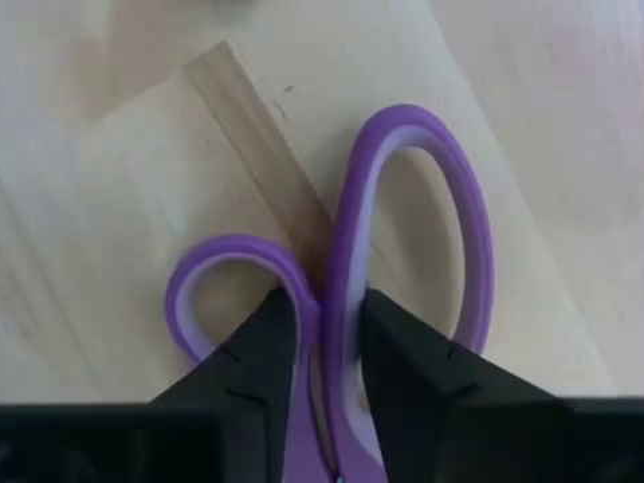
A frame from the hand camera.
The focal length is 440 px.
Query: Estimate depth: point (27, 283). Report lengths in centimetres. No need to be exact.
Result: 9 cm
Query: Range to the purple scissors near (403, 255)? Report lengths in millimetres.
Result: 100 mm
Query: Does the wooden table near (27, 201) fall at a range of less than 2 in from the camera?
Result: nope
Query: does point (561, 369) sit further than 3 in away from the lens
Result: yep
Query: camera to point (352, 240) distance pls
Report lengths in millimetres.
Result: 90 mm
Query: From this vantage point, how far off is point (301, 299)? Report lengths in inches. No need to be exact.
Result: 4 in
